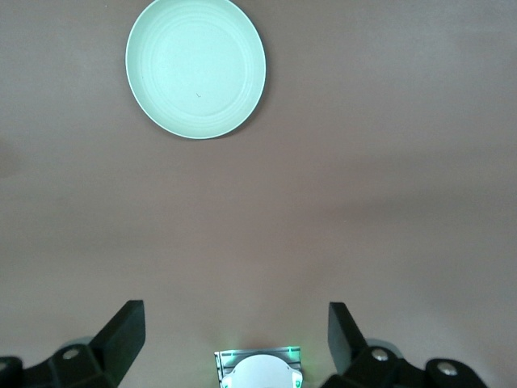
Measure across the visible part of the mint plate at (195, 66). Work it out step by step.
Physical size ≈ 22.9 cm
Edges: (126, 69), (266, 69)
Size in pixels = 266 - 126 = 140 px
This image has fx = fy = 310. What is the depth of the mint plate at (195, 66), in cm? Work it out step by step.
Distance from the camera = focal length · physical size / size in pixels = 310 · 22.9 / 140 = 50.7 cm
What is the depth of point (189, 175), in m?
0.585
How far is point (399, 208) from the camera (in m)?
0.609
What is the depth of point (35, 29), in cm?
50.7
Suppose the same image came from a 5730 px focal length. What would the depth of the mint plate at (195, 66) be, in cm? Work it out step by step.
Distance from the camera = focal length · physical size / size in pixels = 5730 · 22.9 / 140 = 937.3 cm
